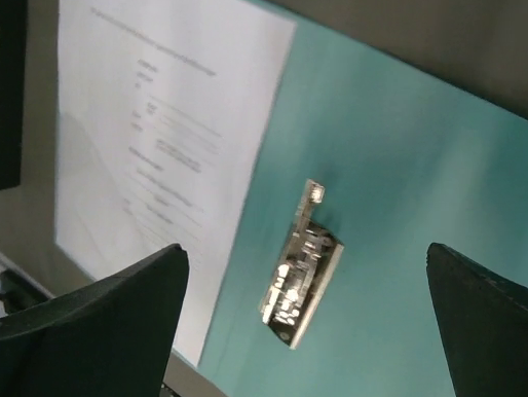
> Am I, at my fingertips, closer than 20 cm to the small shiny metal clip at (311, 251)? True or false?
True
